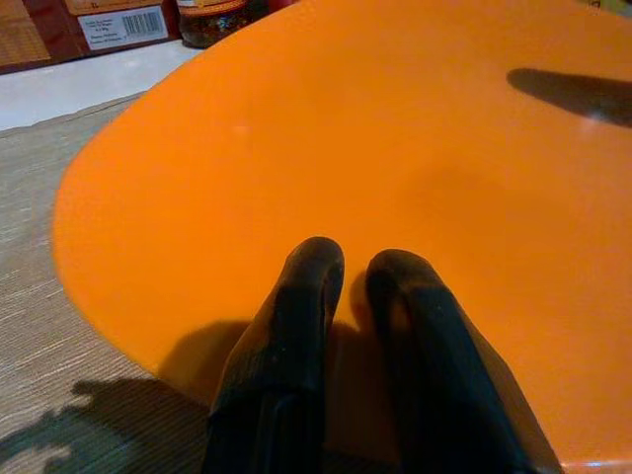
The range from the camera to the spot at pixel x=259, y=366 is 2.4 in.
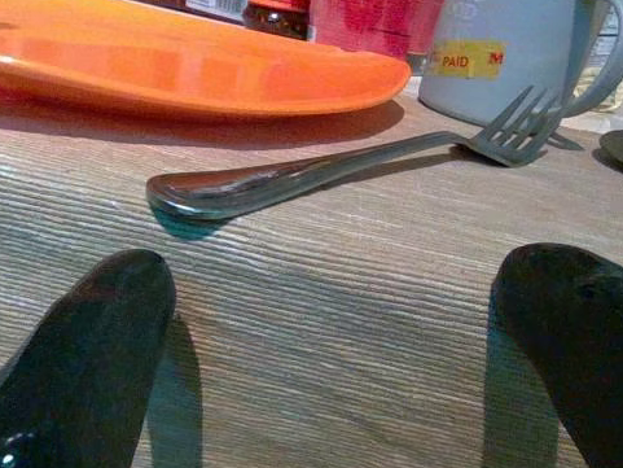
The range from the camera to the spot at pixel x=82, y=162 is 4.7 in.
